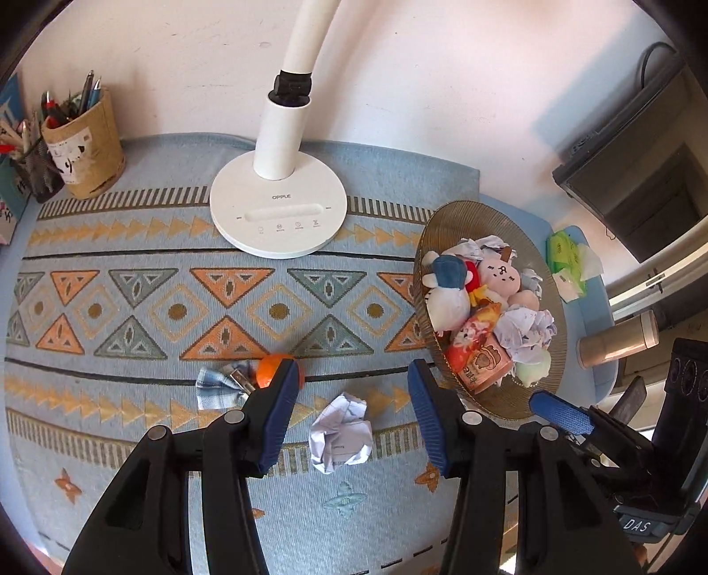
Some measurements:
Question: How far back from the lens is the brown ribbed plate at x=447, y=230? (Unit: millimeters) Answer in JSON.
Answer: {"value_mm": 298}

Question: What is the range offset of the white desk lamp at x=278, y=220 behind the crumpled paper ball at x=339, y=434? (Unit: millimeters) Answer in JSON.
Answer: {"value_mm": 60}

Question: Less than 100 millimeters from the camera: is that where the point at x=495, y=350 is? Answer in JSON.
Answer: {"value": false}

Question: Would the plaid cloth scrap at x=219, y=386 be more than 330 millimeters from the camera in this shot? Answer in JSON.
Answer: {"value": false}

